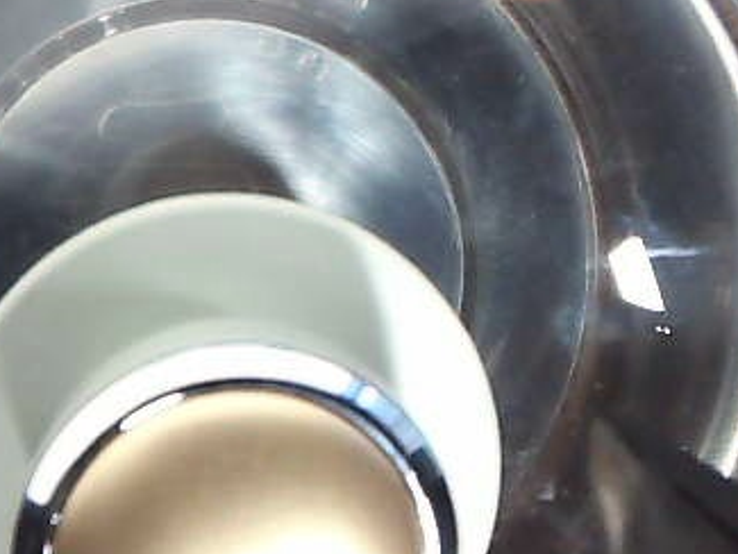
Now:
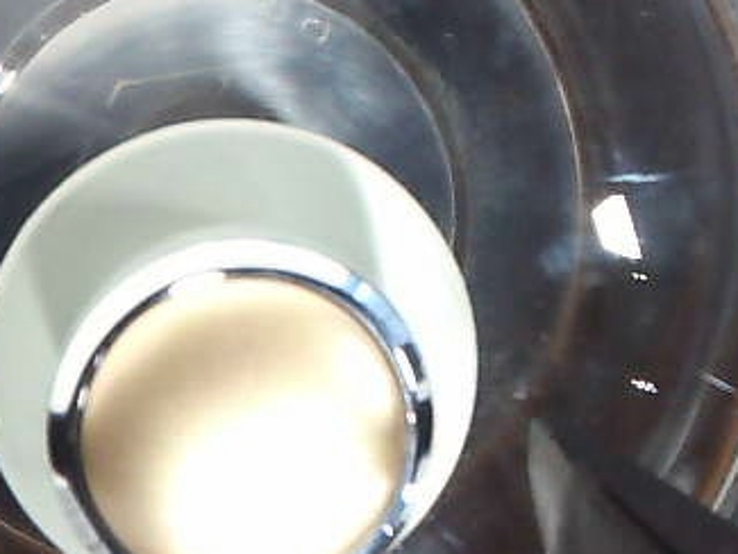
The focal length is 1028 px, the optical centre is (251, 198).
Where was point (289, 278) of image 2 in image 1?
[288, 388]
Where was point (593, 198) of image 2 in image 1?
[611, 248]
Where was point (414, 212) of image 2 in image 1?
[429, 295]
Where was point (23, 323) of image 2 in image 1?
out of view
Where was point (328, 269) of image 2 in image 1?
[329, 375]
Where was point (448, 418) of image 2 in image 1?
[469, 527]
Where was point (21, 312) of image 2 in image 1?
out of view
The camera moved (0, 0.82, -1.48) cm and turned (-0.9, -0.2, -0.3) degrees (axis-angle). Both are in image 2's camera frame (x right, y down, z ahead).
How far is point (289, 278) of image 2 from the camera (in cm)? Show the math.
Same point in image 1: (288, 388)
Lens distortion: small
Corrected for the turn = (288, 388) rotated by (0.9, 0.2, 0.3) degrees = (291, 372)
Shift in y = 372 - 278 = 94 px
Pixels from centre = 372 - 198 = 174 px
Depth = (focal length · move down - pixels from centre · move ahead) / shift = (1028 · 0.82 - 174 · (-1.48)) / 94 = (842.96 - (-257.52)) / 94 = 1100.48 / 94 = 11.7 cm
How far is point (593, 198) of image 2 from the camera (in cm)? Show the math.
Same point in image 1: (611, 248)
Lens distortion: small
Corrected for the turn = (611, 248) rotated by (0.9, 0.2, 0.3) degrees = (615, 234)
Shift in y = 234 - 198 = 36 px
Pixels from centre = 234 - 198 = 36 px
Depth = (focal length · move down - pixels from centre · move ahead) / shift = (1028 · 0.82 - 36 · (-1.48)) / 36 = (842.96 - (-53.28)) / 36 = 896.24 / 36 = 24.9 cm
